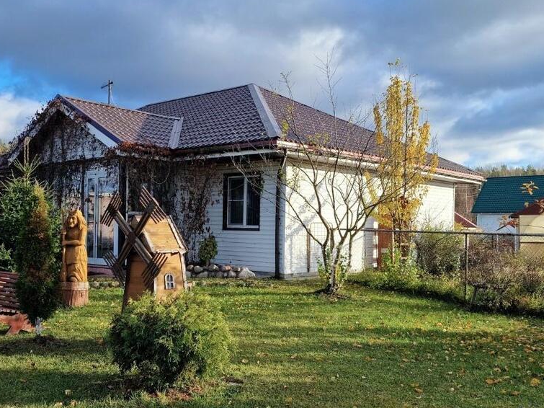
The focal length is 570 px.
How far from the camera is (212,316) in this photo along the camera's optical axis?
214 inches

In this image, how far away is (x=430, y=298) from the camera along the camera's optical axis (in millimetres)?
12542

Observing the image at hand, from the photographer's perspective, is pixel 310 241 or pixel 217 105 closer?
pixel 310 241

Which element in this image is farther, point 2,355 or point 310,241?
point 310,241

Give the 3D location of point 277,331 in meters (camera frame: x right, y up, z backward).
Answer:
(0.08, -1.92, -8.53)

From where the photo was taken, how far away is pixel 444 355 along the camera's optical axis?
7.53m

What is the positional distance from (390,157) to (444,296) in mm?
3599

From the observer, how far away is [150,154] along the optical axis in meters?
14.9

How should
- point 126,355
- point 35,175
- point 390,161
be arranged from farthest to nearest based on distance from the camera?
1. point 35,175
2. point 390,161
3. point 126,355

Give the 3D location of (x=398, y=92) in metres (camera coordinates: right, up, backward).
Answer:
(3.28, 2.92, -15.27)

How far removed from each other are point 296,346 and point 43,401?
355 centimetres

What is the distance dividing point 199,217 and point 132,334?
10663mm

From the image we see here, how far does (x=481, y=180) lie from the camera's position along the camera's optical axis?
2116cm

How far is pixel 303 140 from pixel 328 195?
6.35ft

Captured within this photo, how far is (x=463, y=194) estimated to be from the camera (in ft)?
190

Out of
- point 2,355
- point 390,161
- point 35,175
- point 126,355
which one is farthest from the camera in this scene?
point 35,175

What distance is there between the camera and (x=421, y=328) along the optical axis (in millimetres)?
9252

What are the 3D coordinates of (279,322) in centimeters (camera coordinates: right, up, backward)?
(11, -193, -919)

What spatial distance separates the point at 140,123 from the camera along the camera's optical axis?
16.8 m

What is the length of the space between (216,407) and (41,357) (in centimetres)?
276

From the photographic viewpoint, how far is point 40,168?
1770 centimetres

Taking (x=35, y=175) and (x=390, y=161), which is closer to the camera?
(x=390, y=161)

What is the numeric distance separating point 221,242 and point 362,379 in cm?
978
